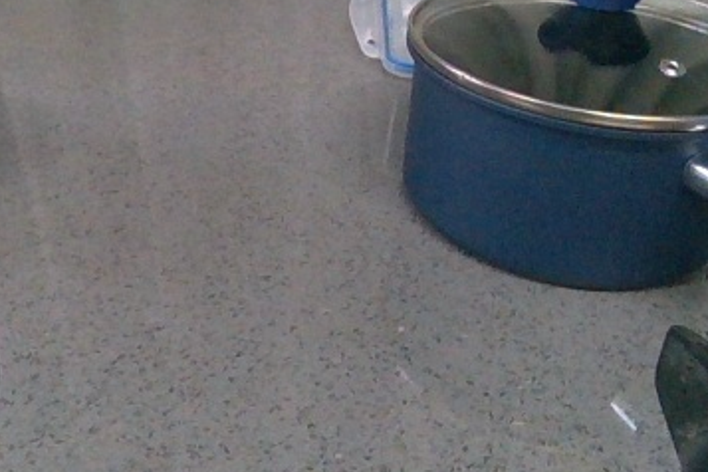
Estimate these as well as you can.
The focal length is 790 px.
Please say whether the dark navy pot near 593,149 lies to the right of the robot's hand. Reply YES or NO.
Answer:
YES
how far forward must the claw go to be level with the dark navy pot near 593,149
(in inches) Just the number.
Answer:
7.8
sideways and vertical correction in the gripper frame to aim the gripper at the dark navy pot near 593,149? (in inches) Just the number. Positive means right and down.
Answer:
5.1, 3.2
